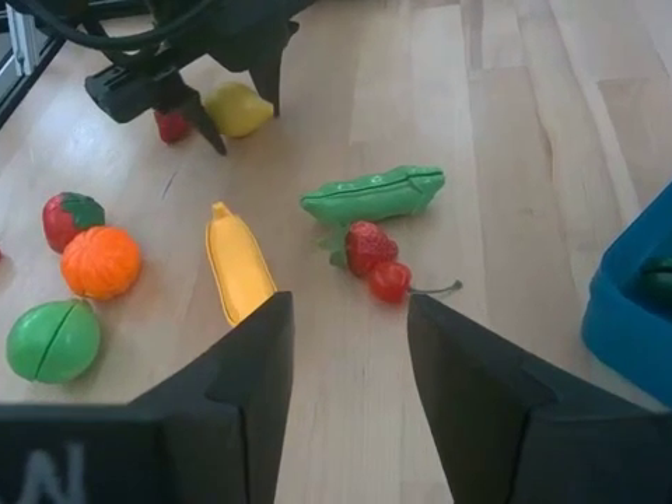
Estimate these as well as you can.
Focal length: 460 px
The camera sees pixel column 333, row 177 at a depth of 13.7 inches.
The camera sees pixel column 459, row 53 at a depth of 16.1 inches.
The camera sees pixel column 349, row 356 at a depth of 10.5 inches.
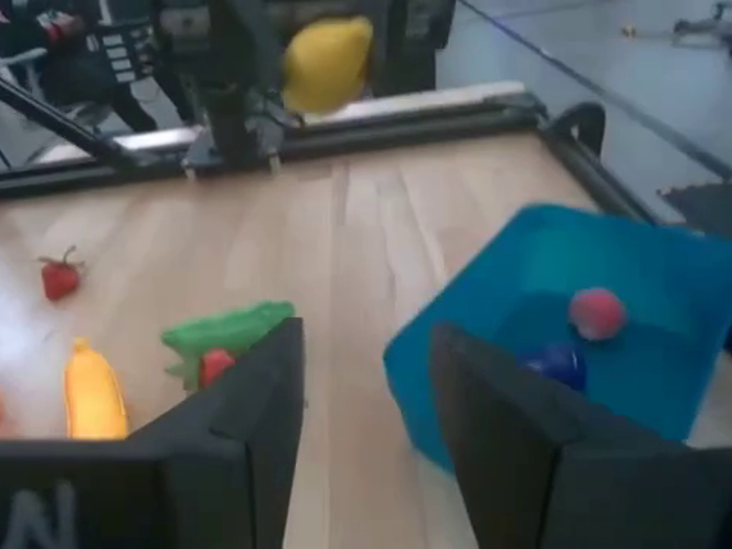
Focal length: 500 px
The camera sees pixel column 356, row 112 at a depth of 27.7 inches.
The camera sees pixel column 90, row 362 at a depth of 12.1 inches.
The camera sees pixel column 525, row 72 at a depth of 129.9 inches.
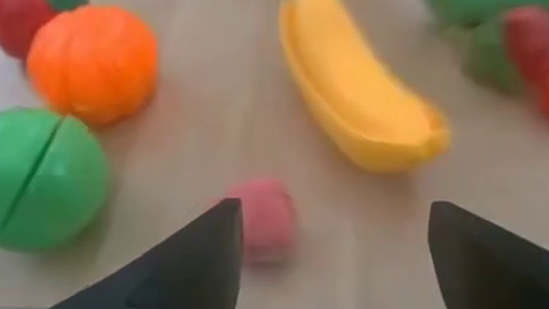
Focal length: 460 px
The camera sees pixel column 11, row 57 at a depth of 9.3 inches.
The camera sees pixel column 246, row 239 at a depth of 6.0 inches.
The camera sees pixel column 146, row 57 at a depth of 7.7 inches.
